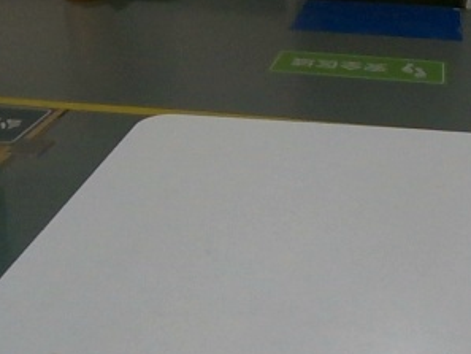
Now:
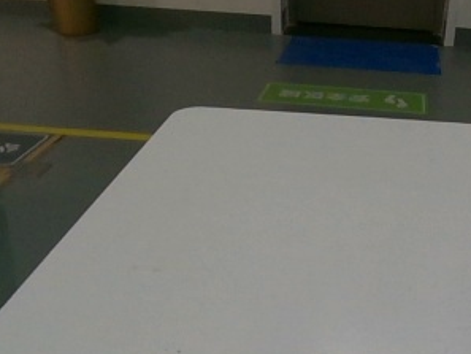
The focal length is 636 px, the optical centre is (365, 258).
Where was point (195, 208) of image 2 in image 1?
[152, 249]
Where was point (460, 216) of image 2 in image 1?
[464, 258]
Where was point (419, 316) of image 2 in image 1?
out of view
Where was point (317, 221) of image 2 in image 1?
[293, 266]
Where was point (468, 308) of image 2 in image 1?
out of view
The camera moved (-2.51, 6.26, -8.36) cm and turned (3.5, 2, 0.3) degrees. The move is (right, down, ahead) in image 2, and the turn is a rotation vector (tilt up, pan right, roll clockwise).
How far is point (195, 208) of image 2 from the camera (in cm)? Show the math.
In image 1: (152, 249)
Lens distortion: small
Without the rotation = (152, 249) rotated by (-3.5, -2, -0.3) degrees = (127, 289)
Shift in y = 289 - 208 = 81 px
Pixels from centre = 289 - 258 = 31 px
Depth = (focal length × move down - pixels from centre × move ahead) / shift = (636 × 6.26 - 31 × (-8.36)) / 81 = (3981.36 - (-259.16)) / 81 = 4240.52 / 81 = 52.4 cm
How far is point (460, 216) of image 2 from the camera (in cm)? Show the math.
In image 1: (464, 258)
Lens distortion: small
Without the rotation = (464, 258) rotated by (-3.5, -2, -0.3) degrees = (442, 296)
Shift in y = 296 - 216 = 80 px
Pixels from centre = 296 - 258 = 38 px
Depth = (focal length × move down - pixels from centre × move ahead) / shift = (636 × 6.26 - 38 × (-8.36)) / 80 = (3981.36 - (-317.68)) / 80 = 4299.04 / 80 = 53.7 cm
